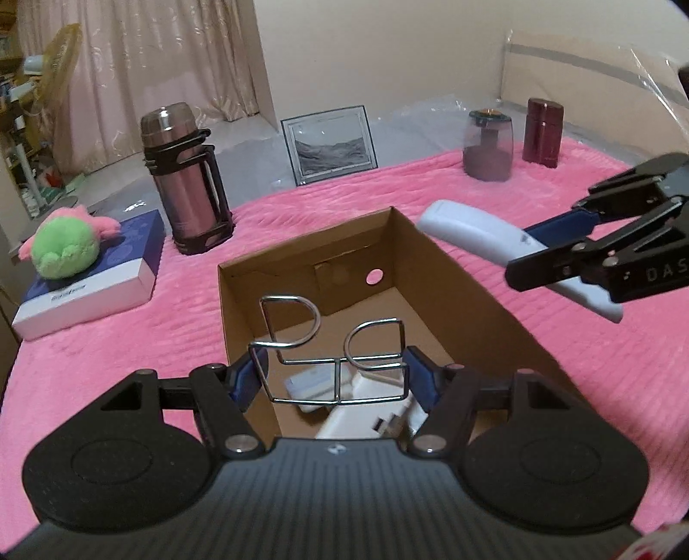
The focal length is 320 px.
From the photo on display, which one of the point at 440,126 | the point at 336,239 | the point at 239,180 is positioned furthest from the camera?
the point at 440,126

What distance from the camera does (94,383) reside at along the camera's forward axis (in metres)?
0.355

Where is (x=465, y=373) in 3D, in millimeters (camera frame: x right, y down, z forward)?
(44, 34, 100)

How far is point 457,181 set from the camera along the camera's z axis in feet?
2.154

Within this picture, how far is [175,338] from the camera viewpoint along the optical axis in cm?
41.7

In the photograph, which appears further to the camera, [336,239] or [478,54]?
[478,54]

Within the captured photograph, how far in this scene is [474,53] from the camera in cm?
121.8

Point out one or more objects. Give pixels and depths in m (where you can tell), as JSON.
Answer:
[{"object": "dark glass jar", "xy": [489, 144]}, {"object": "pink blanket", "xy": [581, 353], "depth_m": 0.304}, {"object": "plush toy", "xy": [65, 246], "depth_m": 0.430}, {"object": "steel flask", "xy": [185, 181], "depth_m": 0.510}, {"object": "maroon canister", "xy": [543, 132], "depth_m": 0.673}, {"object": "wire rack", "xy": [337, 381]}]

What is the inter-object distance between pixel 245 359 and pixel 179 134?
49.5 centimetres

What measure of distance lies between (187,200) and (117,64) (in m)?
1.647

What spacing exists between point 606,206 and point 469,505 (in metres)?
0.193

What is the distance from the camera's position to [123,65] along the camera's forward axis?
4.160 ft

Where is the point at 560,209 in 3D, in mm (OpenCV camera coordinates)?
(460, -129, 535)

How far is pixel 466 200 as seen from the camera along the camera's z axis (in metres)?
0.591

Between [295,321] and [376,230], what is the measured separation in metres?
0.155

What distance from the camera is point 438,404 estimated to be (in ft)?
0.261

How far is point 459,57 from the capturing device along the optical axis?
1.216 meters

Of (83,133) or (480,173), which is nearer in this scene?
(480,173)
